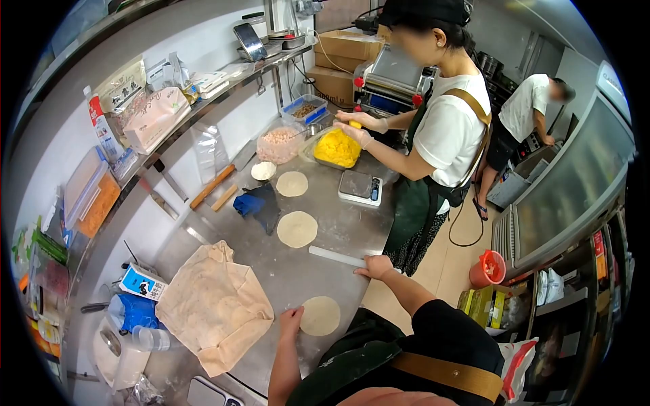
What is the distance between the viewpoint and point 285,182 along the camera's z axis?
882 mm

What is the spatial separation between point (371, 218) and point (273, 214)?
1.237 ft

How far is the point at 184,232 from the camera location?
75.3 centimetres

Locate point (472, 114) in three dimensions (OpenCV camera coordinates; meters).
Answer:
(0.338, -0.205, 0.346)

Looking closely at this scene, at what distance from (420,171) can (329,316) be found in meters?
0.531

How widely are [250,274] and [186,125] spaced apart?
1.694 feet

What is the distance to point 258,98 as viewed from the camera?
2.979ft

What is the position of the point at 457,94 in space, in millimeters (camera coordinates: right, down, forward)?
(300, -247, 342)

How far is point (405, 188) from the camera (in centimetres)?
71.6

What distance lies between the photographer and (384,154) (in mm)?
653

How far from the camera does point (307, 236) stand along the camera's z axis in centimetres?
74.5

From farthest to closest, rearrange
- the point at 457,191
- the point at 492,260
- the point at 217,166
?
the point at 492,260 > the point at 217,166 > the point at 457,191

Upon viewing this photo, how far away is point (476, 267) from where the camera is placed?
1.230m

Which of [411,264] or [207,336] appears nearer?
[207,336]

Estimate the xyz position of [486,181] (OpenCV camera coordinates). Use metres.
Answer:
(1.587, -0.228, 1.548)

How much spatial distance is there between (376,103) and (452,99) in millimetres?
736

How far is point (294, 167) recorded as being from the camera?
93.7cm

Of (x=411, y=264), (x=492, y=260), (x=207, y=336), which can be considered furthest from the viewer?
(x=492, y=260)

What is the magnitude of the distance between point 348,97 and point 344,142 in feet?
1.562

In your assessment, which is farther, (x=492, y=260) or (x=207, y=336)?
(x=492, y=260)

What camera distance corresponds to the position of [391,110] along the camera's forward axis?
98.5cm

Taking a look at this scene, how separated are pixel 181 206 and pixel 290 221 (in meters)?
0.484

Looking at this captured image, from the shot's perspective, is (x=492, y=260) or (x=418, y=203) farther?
(x=492, y=260)
